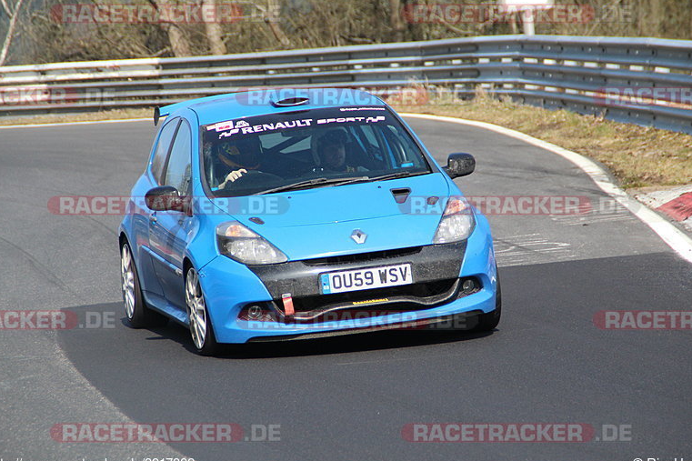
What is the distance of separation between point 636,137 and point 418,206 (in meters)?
16.4

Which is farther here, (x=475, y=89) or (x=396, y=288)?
(x=475, y=89)

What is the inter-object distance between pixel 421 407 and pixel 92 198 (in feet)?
59.5

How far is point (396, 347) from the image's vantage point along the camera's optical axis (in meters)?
12.9

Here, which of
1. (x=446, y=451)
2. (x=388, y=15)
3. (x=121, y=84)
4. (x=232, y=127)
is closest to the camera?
(x=446, y=451)

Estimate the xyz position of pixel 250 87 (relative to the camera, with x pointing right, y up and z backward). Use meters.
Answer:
(-2.21, 3.30, -51.07)

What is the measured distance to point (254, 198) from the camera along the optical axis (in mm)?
13494

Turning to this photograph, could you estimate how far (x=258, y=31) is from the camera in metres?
69.7

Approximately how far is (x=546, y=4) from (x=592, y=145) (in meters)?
14.5

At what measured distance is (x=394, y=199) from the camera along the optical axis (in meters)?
13.2

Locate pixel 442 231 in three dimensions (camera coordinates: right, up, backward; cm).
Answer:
(56, -1, -1273)

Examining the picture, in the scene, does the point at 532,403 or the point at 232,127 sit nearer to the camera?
the point at 532,403

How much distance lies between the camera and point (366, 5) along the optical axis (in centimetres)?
6637

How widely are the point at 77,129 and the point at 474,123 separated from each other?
1244 centimetres

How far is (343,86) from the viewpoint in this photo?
47655 millimetres

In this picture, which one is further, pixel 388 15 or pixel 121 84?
pixel 388 15

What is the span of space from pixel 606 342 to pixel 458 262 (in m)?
0.95

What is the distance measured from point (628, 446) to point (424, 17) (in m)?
53.9

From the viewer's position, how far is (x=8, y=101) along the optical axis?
55337 mm

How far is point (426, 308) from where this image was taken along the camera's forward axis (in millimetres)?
12483

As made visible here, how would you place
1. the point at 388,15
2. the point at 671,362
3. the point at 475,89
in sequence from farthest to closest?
the point at 388,15 → the point at 475,89 → the point at 671,362

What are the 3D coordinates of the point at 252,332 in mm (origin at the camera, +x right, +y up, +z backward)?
(-526, -572, -12408)

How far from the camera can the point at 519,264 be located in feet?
57.9
